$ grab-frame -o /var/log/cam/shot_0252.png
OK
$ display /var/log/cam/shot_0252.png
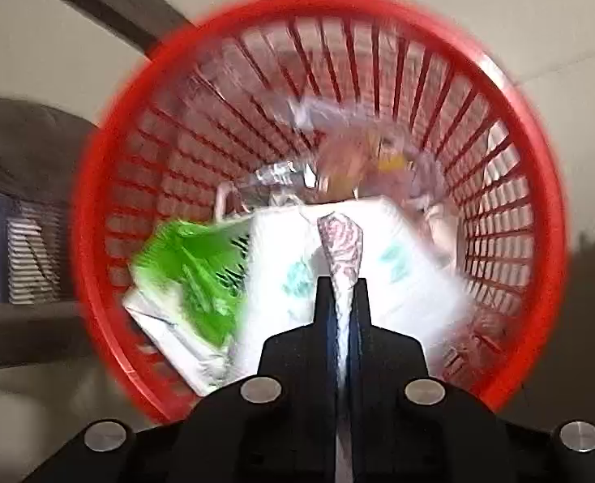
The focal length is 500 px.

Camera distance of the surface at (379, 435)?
approximately 0.075 meters
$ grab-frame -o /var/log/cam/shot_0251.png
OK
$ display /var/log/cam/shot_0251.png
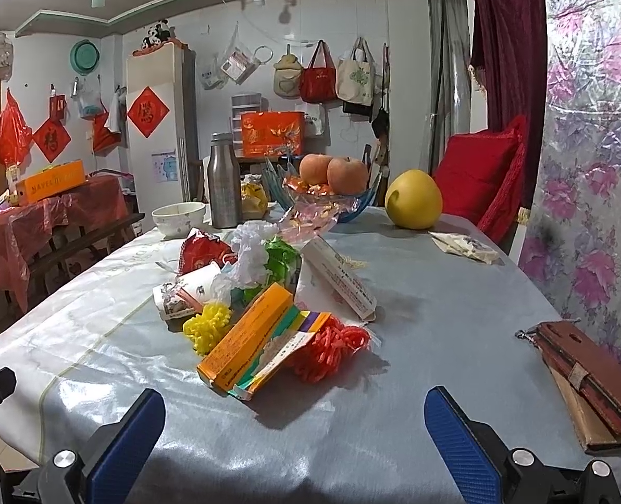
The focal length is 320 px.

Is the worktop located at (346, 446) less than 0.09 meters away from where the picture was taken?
nope
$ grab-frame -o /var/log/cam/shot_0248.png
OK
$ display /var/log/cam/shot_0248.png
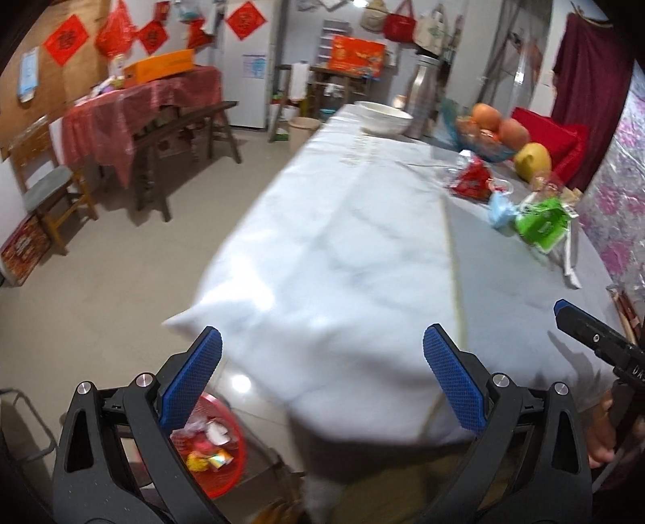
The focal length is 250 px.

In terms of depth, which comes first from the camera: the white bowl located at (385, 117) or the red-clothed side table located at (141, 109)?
the white bowl
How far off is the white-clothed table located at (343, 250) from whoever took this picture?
approximately 0.182 meters
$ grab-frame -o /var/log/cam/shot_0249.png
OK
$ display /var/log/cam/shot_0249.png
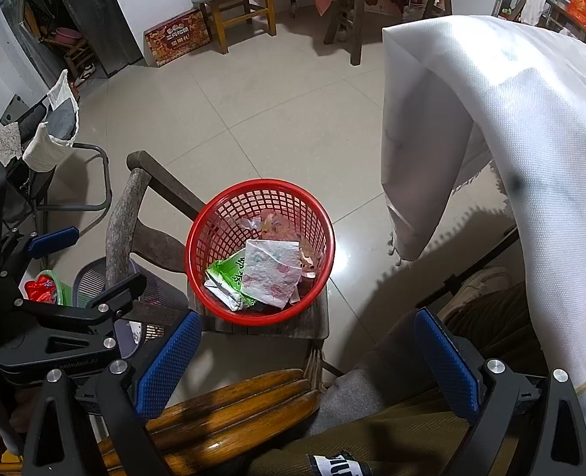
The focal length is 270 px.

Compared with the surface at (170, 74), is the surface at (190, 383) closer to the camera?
yep
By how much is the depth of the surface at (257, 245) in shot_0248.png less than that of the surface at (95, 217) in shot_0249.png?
0.754 meters
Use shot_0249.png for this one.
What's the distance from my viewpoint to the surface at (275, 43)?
approximately 1.084 meters
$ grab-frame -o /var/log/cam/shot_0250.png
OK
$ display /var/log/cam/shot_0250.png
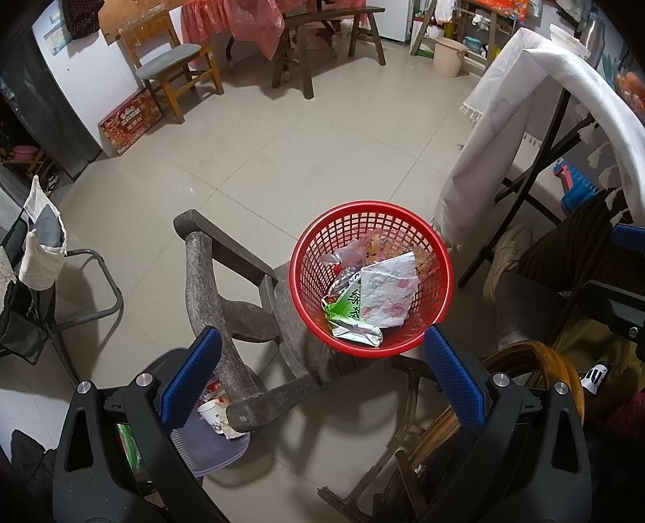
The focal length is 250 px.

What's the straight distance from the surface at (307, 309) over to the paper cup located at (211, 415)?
approximately 0.430 meters
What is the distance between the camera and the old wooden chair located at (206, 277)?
approximately 0.211 meters
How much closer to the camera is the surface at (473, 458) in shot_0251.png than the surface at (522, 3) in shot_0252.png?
0.439 meters
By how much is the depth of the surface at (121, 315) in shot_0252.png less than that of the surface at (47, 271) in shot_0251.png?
0.927 meters
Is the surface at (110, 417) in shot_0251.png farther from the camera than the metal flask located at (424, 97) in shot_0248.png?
nope
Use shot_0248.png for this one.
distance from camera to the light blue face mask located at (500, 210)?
approximately 0.234 meters
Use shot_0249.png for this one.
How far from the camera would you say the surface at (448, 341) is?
approximately 0.077 meters
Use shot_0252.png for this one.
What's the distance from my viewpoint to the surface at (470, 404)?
approximately 0.075 meters
